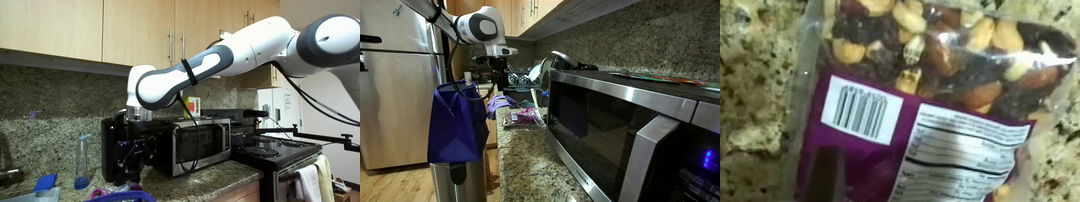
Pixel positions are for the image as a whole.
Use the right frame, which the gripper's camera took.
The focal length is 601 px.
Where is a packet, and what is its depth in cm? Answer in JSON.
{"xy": [942, 142], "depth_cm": 28.8}
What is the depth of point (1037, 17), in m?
0.312
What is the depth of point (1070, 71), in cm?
28.2
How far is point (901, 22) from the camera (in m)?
0.273
